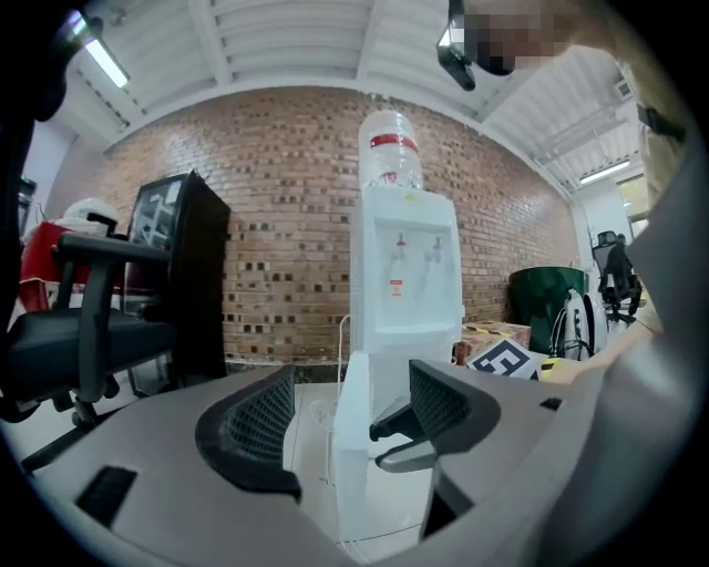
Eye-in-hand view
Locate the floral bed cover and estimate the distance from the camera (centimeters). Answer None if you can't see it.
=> None
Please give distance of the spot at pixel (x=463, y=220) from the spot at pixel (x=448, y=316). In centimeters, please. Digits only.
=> 110.7
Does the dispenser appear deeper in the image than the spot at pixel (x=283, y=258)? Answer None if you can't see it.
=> no
